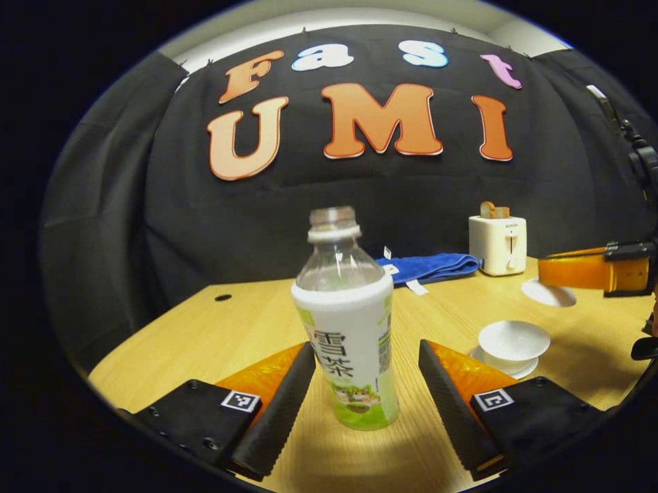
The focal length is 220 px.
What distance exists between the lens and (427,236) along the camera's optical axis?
0.59 metres

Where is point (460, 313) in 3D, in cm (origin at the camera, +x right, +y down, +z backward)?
(21.0, 12.5, -29.3)

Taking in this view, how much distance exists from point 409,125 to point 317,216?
0.58m

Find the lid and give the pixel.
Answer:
[547, 294]

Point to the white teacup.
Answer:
(514, 340)

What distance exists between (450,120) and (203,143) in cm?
79.0

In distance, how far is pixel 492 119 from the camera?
448 millimetres

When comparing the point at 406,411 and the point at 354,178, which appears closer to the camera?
the point at 406,411

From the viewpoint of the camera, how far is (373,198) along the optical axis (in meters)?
0.56

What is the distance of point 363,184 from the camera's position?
551 millimetres

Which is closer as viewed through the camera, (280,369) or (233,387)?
(233,387)

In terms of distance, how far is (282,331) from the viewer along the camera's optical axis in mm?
340

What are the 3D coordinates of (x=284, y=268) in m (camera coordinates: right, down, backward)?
(-0.133, 0.074, -0.641)

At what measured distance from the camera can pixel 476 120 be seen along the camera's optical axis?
461 millimetres

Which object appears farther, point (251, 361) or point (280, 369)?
point (251, 361)

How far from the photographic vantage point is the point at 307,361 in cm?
12.3

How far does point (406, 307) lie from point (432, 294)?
0.08 meters

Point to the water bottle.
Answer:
(346, 322)

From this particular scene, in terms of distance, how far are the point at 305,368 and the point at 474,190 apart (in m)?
0.69

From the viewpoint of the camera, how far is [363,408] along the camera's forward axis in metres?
0.10
